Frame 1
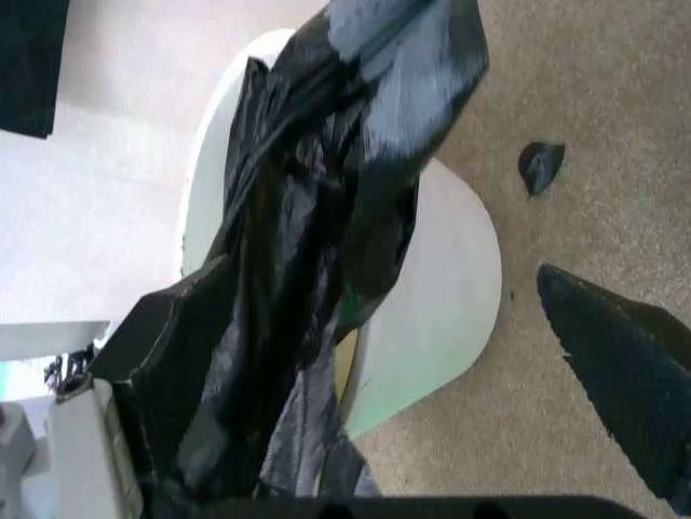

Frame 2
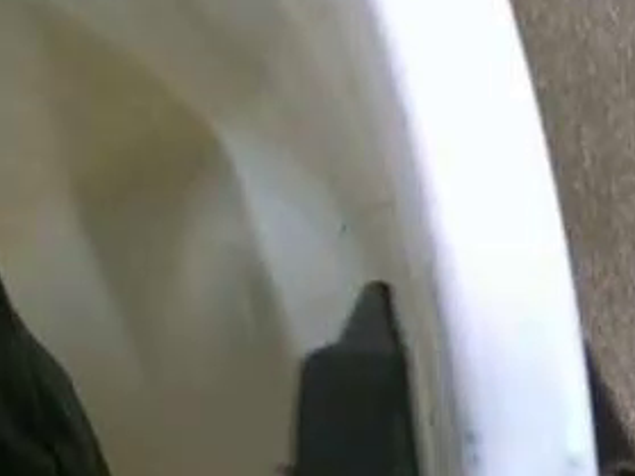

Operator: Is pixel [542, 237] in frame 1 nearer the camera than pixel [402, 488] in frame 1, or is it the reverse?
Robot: Pixel [542, 237] in frame 1, by the look of it.
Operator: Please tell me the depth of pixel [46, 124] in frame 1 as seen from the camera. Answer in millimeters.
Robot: Around 434 mm.
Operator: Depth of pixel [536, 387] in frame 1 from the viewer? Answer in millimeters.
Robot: I'd say 366 mm.
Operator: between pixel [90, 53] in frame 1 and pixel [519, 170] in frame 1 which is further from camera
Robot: The farther one is pixel [90, 53] in frame 1.
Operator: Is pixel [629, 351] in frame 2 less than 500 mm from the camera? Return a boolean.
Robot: True
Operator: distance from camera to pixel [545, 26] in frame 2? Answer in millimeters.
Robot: The depth is 326 mm.
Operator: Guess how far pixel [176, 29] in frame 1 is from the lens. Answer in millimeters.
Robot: About 477 mm from the camera.
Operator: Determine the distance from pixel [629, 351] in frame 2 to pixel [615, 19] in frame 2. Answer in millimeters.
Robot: 107 mm
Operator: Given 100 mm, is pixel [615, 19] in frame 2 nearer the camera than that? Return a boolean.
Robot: False
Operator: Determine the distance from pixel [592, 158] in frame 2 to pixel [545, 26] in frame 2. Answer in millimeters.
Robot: 48 mm
